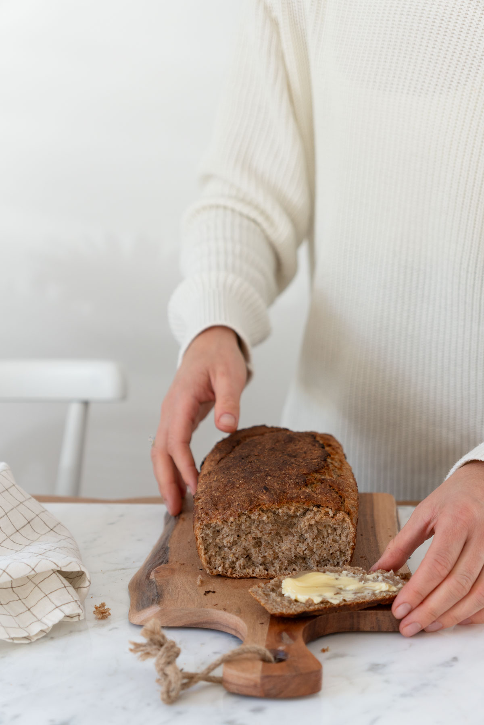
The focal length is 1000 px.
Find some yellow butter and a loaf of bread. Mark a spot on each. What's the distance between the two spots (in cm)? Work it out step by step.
Yellow butter: pixel (332, 586), depth ~ 66.7 cm
Loaf of bread: pixel (275, 504), depth ~ 72.1 cm
Gap in the image plane ~ 5.9 cm
Depth gap = 72.1 - 66.7 = 5.4 cm
Total distance = sqrt(gap in the image plane**2 + depth gap**2) = sqrt(5.9**2 + 5.4**2) = 8.0 cm
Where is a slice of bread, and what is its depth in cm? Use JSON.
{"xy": [326, 607], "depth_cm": 64.4}
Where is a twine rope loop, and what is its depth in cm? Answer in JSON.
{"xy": [170, 667], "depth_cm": 58.9}
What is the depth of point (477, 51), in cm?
88.4
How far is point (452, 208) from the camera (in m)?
0.941
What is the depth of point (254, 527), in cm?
72.8
